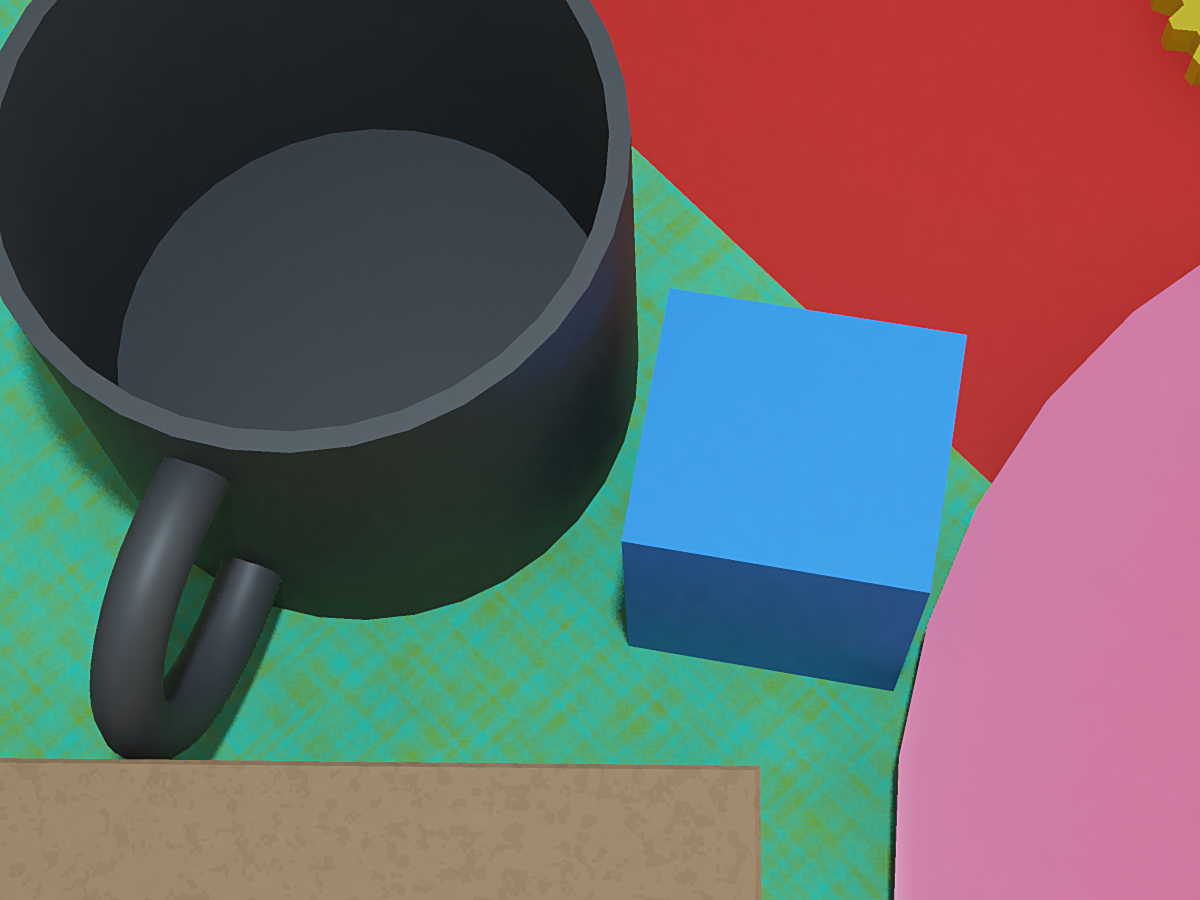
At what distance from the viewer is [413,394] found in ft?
1.239

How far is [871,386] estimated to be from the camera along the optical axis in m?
0.321

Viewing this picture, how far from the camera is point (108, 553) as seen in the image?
0.374 meters

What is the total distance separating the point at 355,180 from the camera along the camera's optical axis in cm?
39.2

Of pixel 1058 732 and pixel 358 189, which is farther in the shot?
pixel 358 189

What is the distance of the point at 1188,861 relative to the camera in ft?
1.132

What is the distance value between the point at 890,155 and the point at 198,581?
0.461 feet

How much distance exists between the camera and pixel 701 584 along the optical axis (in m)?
0.326

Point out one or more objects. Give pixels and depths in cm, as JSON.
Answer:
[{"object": "block", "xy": [789, 488], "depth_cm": 31.6}]

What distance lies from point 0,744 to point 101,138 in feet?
0.322

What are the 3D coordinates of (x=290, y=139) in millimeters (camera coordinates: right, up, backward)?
(-54, 54, -393)

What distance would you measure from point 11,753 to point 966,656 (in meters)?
0.152

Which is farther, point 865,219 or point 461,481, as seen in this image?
point 865,219

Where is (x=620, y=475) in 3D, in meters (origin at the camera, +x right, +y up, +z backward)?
(0.003, -0.004, -0.376)

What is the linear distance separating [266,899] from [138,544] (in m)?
0.050

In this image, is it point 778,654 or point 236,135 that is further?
point 236,135

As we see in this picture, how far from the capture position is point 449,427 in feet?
0.986

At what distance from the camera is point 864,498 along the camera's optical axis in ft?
1.034
